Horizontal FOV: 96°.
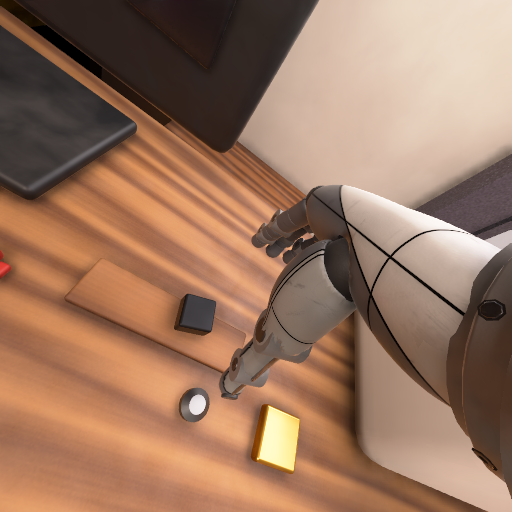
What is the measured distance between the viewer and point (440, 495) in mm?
343

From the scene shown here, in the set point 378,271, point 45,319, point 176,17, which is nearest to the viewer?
point 378,271

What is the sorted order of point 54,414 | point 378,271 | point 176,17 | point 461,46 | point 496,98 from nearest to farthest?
point 378,271 → point 176,17 → point 54,414 → point 461,46 → point 496,98

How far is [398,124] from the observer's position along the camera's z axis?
2.613ft

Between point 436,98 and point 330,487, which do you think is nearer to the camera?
point 330,487

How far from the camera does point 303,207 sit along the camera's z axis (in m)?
0.143

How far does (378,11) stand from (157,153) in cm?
74.9

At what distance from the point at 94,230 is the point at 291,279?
9.78 inches

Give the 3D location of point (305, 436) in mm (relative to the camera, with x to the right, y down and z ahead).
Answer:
(58, 213, 273)

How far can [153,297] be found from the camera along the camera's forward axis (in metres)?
0.242

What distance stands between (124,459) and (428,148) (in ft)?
3.627

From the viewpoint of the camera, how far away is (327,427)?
11.56 inches

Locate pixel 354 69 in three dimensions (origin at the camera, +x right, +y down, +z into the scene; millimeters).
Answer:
(307, -582, 723)

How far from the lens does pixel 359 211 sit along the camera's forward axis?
0.086m

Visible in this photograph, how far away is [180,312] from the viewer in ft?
0.766

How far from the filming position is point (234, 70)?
0.543 feet

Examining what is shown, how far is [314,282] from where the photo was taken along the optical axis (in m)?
0.085

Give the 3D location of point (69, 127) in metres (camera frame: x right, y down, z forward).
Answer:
(-0.214, -0.148, 0.266)

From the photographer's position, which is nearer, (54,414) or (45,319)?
(54,414)

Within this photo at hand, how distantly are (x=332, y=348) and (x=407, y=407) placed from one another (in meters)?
0.114

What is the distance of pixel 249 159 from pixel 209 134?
2.704ft

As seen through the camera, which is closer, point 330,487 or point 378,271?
point 378,271

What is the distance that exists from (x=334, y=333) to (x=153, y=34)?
0.405 metres
